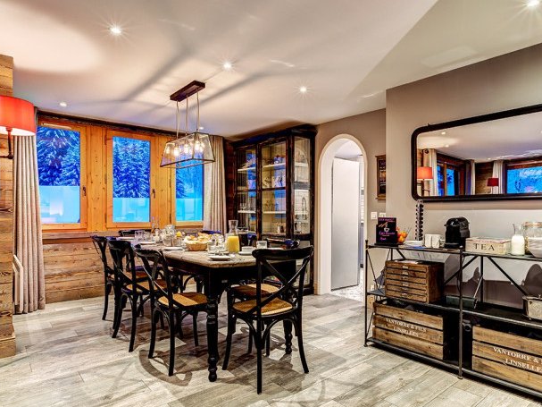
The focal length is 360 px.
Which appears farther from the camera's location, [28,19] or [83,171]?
[83,171]

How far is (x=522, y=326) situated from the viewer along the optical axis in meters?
2.58

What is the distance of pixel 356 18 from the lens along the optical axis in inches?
93.3

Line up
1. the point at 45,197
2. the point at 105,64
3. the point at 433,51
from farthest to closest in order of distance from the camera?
the point at 45,197, the point at 105,64, the point at 433,51

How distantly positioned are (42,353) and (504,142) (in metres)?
4.34

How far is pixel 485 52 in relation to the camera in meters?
2.78

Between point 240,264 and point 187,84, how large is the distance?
2097 millimetres

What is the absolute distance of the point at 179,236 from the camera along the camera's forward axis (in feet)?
12.1

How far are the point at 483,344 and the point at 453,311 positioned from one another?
0.30 m

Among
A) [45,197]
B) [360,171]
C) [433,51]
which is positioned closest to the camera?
[433,51]

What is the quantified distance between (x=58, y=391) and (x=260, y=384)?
1.39 m

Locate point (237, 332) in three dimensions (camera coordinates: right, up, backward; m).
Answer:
(-0.34, -1.31, -3.68)

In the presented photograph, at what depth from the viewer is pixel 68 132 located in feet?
17.2

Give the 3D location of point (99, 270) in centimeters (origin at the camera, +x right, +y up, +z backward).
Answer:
(-246, -97, -533)

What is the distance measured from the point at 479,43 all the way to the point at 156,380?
11.5 feet

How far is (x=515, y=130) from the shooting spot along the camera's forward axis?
2.78 metres

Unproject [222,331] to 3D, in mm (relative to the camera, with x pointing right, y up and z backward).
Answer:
(-490, -1320, -3731)

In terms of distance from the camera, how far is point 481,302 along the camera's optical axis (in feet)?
9.44

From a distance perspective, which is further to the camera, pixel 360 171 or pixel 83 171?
pixel 360 171

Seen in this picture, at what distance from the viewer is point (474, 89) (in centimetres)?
304

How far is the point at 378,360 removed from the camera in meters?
2.94

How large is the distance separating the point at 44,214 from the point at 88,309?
148 cm
